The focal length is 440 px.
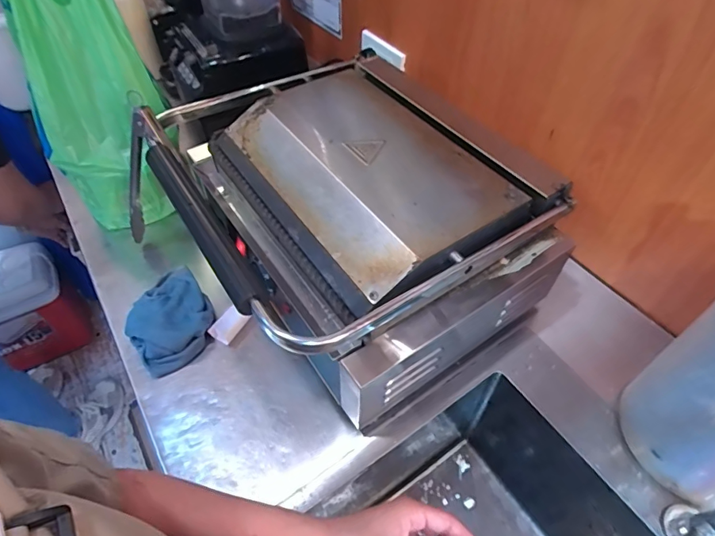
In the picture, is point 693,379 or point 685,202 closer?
point 693,379

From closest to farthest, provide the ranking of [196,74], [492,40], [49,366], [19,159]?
[492,40] < [196,74] < [19,159] < [49,366]

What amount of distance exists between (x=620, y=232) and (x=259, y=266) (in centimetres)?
46.6

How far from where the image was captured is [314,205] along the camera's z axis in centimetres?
47.5

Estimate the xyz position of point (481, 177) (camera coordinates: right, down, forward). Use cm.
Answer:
(13.5, -9.9, 48.3)

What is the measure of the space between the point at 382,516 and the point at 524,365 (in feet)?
0.905

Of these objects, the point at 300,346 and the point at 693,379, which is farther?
the point at 693,379

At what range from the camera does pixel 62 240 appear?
1.224 m

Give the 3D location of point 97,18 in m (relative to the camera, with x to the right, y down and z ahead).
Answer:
(-0.312, -0.299, 0.522)

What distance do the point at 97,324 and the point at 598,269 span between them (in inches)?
62.25

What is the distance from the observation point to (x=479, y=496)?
647mm

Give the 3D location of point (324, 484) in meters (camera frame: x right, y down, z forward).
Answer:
(-0.036, 0.230, 0.478)

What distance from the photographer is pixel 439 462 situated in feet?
2.206

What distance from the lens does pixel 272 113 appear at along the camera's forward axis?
22.50 inches

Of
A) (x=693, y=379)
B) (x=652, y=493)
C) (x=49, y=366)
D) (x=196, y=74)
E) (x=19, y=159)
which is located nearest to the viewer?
(x=693, y=379)

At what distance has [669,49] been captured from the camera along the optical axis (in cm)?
44.2

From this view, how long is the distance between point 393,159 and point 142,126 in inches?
11.58

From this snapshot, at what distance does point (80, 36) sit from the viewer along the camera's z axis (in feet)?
1.819

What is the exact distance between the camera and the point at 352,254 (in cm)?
43.8

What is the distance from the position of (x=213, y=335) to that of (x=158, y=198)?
25.2cm

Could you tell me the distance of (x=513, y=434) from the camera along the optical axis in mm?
683

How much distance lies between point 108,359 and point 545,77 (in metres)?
1.472

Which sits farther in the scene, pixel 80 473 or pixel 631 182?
pixel 631 182
